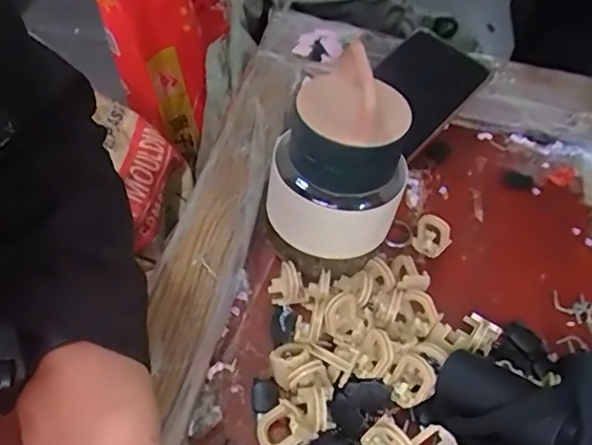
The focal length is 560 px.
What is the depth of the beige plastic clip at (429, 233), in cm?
36.9
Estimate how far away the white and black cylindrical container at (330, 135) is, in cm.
31.3
